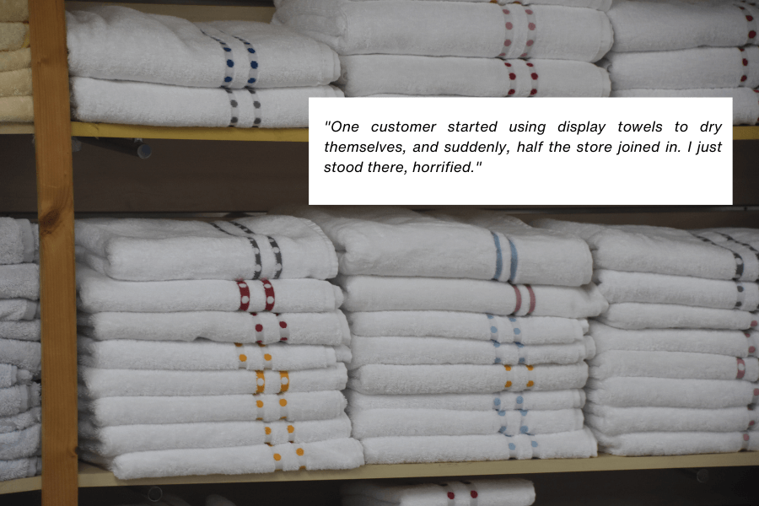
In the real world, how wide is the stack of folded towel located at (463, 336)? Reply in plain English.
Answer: 0.4 meters or so.
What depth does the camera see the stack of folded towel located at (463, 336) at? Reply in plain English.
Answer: It's roughly 1.6 meters from the lens.
